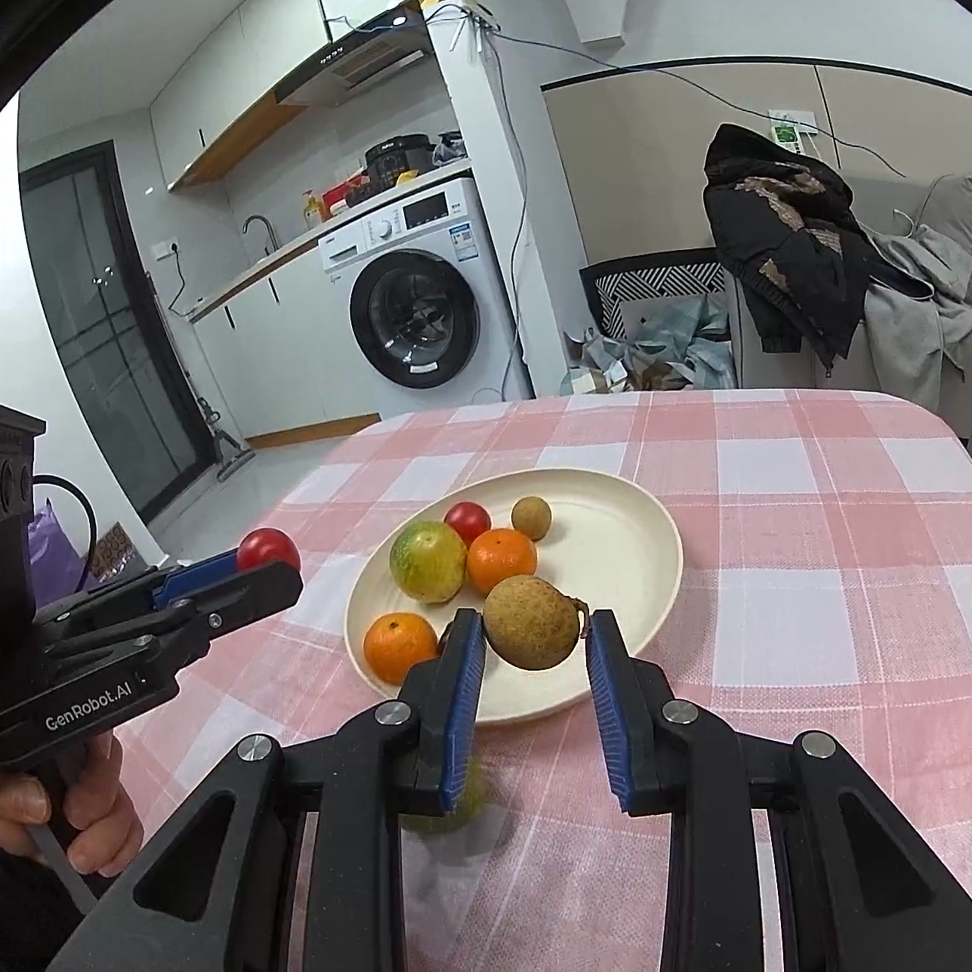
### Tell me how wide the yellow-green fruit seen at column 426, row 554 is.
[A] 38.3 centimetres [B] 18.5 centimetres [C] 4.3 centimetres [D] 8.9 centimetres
[C] 4.3 centimetres

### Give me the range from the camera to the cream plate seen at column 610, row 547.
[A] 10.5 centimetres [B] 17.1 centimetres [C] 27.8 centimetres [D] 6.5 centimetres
[C] 27.8 centimetres

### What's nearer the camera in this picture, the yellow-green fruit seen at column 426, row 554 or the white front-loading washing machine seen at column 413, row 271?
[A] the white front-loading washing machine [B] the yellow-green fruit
[B] the yellow-green fruit

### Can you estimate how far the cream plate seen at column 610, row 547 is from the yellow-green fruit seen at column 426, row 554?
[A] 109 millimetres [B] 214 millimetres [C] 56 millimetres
[A] 109 millimetres

